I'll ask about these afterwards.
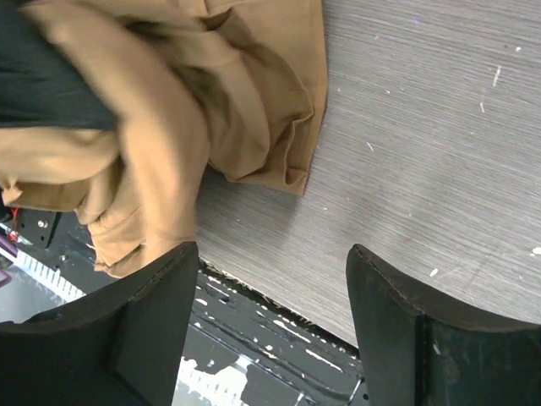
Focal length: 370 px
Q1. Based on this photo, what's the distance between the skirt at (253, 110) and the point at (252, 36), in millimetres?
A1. 76 mm

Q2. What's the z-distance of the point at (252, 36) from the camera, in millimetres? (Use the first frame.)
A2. 331 mm

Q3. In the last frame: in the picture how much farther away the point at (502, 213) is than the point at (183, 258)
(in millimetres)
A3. 169 mm

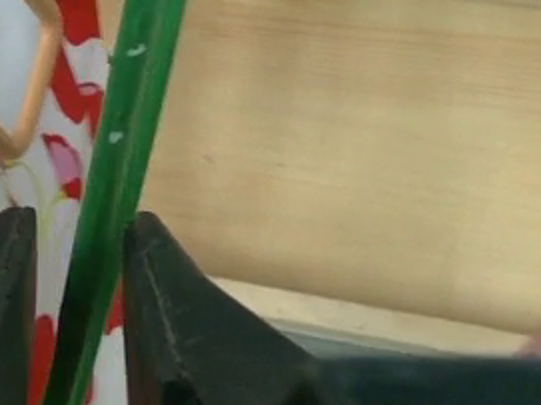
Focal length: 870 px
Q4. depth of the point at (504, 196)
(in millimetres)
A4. 549 mm

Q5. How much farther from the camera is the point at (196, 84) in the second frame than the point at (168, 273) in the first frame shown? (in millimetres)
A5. 446 mm

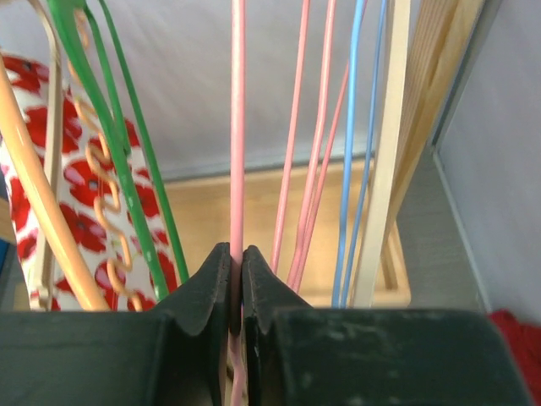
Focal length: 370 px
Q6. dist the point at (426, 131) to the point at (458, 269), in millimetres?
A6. 352 mm

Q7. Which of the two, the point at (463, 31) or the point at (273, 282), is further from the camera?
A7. The point at (463, 31)

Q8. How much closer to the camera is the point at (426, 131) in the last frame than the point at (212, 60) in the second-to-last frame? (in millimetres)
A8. 250 mm

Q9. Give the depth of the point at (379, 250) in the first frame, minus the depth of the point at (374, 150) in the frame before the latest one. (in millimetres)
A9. -220 mm

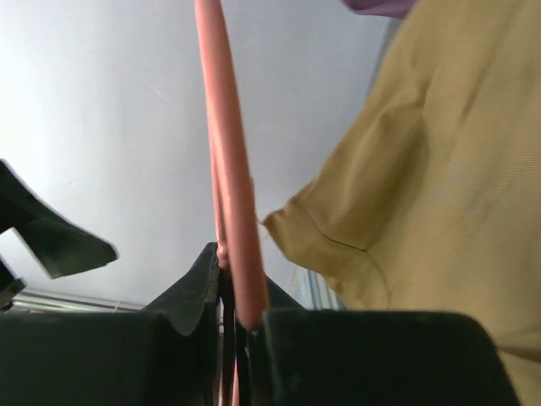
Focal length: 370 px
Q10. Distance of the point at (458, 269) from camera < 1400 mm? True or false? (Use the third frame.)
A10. True

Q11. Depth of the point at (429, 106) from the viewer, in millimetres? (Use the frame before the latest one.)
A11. 280 mm

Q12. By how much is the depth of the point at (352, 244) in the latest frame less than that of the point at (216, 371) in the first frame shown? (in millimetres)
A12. 92 mm

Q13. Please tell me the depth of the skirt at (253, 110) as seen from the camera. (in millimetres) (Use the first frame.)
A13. 308 mm

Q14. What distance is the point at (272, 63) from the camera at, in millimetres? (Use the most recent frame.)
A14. 495 mm

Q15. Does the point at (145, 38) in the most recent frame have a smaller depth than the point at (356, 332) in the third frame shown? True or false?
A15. False

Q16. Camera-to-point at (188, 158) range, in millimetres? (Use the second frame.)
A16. 544 mm

